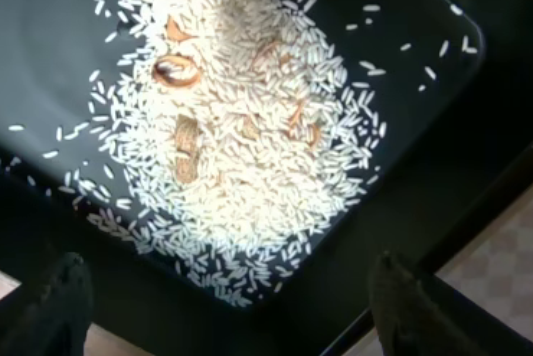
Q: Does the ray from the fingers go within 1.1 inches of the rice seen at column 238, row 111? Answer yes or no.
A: Yes
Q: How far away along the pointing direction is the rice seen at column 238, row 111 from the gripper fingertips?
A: 3.9 inches
